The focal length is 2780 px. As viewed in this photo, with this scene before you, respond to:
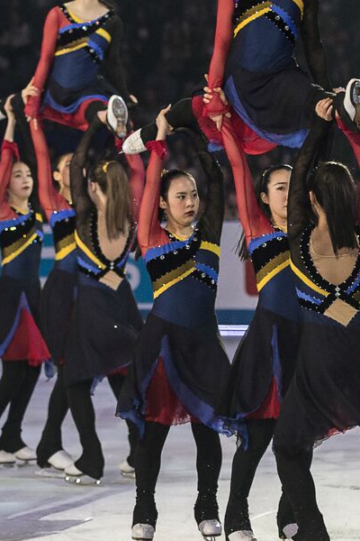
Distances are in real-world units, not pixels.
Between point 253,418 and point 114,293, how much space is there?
2.82 meters

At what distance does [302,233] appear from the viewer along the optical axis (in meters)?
9.01

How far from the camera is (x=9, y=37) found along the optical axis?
112 ft

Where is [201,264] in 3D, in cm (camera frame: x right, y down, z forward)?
(8, -2, 1001)

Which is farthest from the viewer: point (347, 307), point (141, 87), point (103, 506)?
point (141, 87)

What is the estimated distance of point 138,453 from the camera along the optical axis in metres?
10.1

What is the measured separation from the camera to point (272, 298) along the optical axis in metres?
9.71

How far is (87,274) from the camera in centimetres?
1234

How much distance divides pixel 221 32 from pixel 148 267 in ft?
3.01

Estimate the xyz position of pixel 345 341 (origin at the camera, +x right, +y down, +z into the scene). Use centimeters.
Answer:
(53, 23, 895)

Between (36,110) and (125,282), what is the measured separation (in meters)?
1.06

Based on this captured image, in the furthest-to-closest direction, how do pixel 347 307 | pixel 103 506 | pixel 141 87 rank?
pixel 141 87, pixel 103 506, pixel 347 307

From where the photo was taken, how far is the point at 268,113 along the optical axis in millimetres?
10069

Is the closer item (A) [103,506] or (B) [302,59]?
(A) [103,506]

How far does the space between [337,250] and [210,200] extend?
3.43 ft

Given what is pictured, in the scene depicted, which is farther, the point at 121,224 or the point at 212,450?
the point at 121,224

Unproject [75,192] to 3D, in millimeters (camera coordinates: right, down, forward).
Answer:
(-456, -339, 12100)

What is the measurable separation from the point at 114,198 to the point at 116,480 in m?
1.47

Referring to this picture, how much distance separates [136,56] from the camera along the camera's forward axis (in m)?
32.8

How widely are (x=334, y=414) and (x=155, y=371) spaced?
1270 mm

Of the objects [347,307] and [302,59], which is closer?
[347,307]

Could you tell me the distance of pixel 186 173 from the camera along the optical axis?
10.1 metres

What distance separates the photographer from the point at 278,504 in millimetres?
11041
